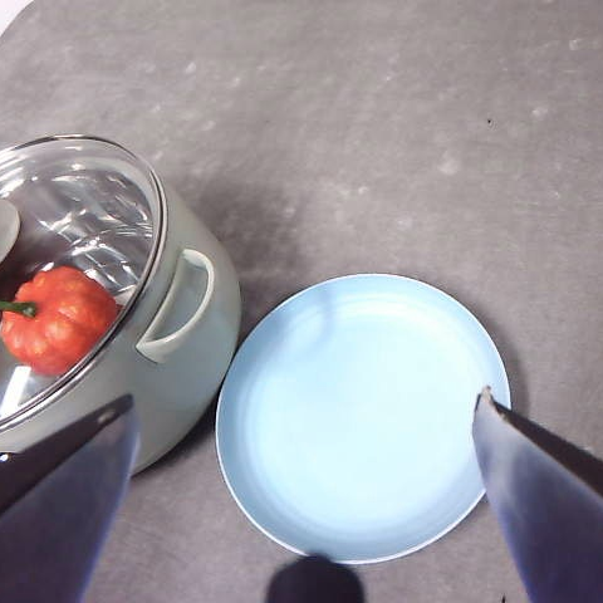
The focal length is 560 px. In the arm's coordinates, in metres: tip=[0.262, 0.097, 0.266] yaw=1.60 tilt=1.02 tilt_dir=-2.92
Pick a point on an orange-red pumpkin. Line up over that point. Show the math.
Orange-red pumpkin: pixel (58, 315)
Where the gripper would land: (424, 587)
Gap right in the image ≈ -0.223 m
Gap up in the image ≈ 0.163 m
Image right, in the arm's axes = (cos(yaw), sin(yaw)) = (cos(1.60), sin(1.60)) = (-0.029, 1.000)
Image up, in the arm's axes = (-sin(yaw), cos(yaw)) = (-1.000, -0.029)
Move = gap right * image right + gap up * image up = -0.223 * (-0.029, 1.000) + 0.163 * (-1.000, -0.029) = (-0.157, -0.228) m
Target = tip + move = (0.262, 0.097) + (-0.157, -0.228) = (0.105, -0.131) m
Length of the move = sqrt((-0.157)^2 + (-0.228)^2) = 0.277 m
Lined up before the move (within 0.02 m)? 0.277 >= 0.02, so no
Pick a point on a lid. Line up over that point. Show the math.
Lid: pixel (82, 214)
Where the gripper would land: (424, 587)
Gap right in the image ≈ -0.238 m
Gap up in the image ≈ 0.269 m
Image right, in the arm's axes = (cos(yaw), sin(yaw)) = (cos(1.60), sin(1.60)) = (-0.029, 1.000)
Image up, in the arm's axes = (-sin(yaw), cos(yaw)) = (-1.000, -0.029)
Move = gap right * image right + gap up * image up = -0.238 * (-0.029, 1.000) + 0.269 * (-1.000, -0.029) = (-0.262, -0.246) m
Target = tip + move = (0.262, 0.097) + (-0.262, -0.246) = (0.000, -0.149) m
Length of the move = sqrt((-0.262)^2 + (-0.246)^2) = 0.359 m
Lined up before the move (within 0.02 m)? 0.359 >= 0.02, so no
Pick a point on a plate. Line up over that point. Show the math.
Plate: pixel (361, 415)
Where the gripper would land: (424, 587)
Gap right in the image ≈ -0.031 m
Gap up in the image ≈ 0.107 m
Image right, in the arm's axes = (cos(yaw), sin(yaw)) = (cos(1.60), sin(1.60)) = (-0.029, 1.000)
Image up, in the arm's axes = (-sin(yaw), cos(yaw)) = (-1.000, -0.029)
Move = gap right * image right + gap up * image up = -0.031 * (-0.029, 1.000) + 0.107 * (-1.000, -0.029) = (-0.106, -0.034) m
Target = tip + move = (0.262, 0.097) + (-0.106, -0.034) = (0.156, 0.063) m
Length of the move = sqrt((-0.106)^2 + (-0.034)^2) = 0.111 m
Lined up before the move (within 0.02 m)? 0.111 >= 0.02, so no
